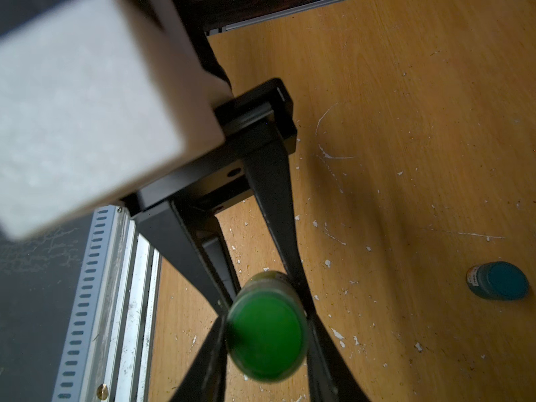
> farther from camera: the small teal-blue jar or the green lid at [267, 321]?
the small teal-blue jar
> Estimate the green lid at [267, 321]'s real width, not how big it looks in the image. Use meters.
about 0.029 m
